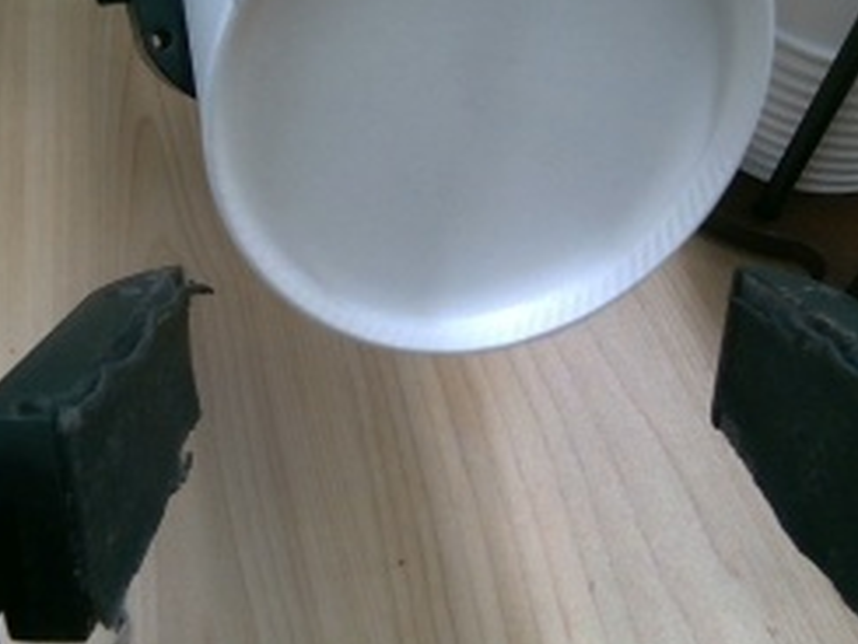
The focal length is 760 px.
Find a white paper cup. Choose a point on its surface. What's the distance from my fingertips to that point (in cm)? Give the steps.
Where the fingertips would meet: at (454, 316), depth: about 11.2 cm
White paper cup: at (481, 19), depth: about 9.0 cm
Ahead = object depth - fingertip depth = 9.0 - 11.2 = -2.2 cm
Right of the fingertips: about 0.2 cm
Down from the fingertips: about -3.7 cm
Straight-line distance = sqrt(ahead^2 + right^2 + down^2) = sqrt((-2.2)^2 + 0.2^2 + (-3.7)^2) = 4.3 cm
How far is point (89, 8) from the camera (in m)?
0.326
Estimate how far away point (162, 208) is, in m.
0.263
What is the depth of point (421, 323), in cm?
11.3
